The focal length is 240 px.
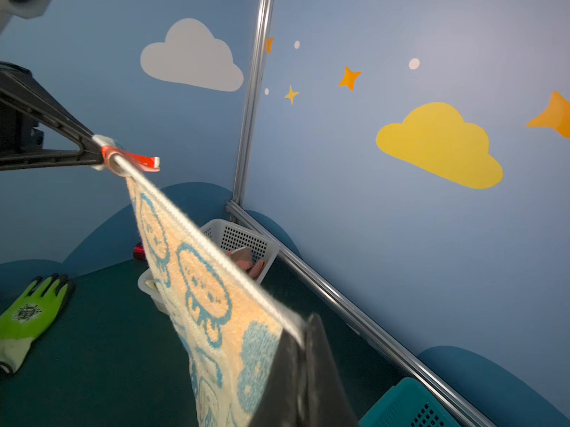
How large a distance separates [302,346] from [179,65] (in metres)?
0.791

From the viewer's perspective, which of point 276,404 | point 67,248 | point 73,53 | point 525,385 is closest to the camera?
point 276,404

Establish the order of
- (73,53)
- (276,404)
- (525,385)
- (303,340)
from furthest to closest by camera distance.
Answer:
(73,53) → (525,385) → (303,340) → (276,404)

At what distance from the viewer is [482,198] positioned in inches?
17.88

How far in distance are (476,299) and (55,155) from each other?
2.257 feet

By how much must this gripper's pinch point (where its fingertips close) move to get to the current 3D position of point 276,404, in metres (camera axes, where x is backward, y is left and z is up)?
(0.035, 0.003, 0.001)

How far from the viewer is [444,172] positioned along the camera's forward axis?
1.601ft

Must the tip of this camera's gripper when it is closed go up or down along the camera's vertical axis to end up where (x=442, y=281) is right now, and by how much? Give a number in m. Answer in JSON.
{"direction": "down", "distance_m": 0.097}

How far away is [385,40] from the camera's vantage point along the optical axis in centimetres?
51.4

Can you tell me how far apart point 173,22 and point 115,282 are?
0.694 metres

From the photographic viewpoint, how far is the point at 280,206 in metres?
0.859

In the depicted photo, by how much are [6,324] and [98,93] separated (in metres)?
0.525

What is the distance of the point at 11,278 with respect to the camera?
0.636 metres

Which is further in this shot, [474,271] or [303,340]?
[474,271]

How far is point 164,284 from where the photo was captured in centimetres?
16.4

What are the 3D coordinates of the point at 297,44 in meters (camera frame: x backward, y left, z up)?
(-0.676, -0.038, 0.463)

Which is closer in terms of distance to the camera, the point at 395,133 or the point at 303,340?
the point at 303,340

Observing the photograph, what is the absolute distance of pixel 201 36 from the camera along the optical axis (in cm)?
67.2

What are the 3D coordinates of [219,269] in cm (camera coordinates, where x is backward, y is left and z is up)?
(-11.5, 3.0, -2.4)

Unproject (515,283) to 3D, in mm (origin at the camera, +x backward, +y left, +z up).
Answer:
(-448, -434, -122)

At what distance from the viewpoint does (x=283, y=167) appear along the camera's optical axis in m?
0.812

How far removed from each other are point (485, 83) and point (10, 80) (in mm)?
621

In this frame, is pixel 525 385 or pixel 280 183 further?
pixel 280 183

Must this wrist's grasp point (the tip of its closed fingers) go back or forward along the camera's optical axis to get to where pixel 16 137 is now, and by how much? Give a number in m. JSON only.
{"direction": "forward", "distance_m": 0.082}

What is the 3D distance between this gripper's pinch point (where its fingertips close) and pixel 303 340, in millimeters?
14

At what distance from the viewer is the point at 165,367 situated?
55.8cm

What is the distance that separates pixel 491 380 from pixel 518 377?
0.050m
